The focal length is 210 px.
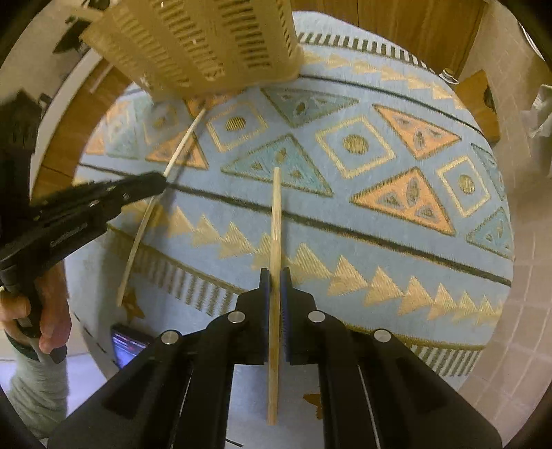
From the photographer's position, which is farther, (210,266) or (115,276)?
(115,276)

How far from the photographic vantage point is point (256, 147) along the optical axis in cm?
16.3

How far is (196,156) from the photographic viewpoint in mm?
176

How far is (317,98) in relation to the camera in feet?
0.518

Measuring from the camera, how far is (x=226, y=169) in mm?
166

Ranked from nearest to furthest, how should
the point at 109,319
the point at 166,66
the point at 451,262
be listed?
the point at 451,262 < the point at 166,66 < the point at 109,319

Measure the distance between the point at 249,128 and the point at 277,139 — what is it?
0.028 meters

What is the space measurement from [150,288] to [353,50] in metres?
0.316

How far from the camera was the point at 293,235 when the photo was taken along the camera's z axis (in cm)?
14.6

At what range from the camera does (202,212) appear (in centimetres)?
16.5

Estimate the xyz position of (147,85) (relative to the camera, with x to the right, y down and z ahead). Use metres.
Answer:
(-0.147, -0.162, 0.174)

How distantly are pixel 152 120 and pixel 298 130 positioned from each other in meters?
0.179

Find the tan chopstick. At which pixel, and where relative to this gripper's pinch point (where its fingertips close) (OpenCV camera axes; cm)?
[276,221], offset (0.0, -3.9, 1.6)

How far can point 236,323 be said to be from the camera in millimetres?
73

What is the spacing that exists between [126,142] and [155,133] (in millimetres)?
59

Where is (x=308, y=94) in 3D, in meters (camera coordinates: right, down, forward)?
(0.030, -0.115, 0.160)

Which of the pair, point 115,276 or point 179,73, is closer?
point 179,73

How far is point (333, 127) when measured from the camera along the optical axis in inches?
5.95
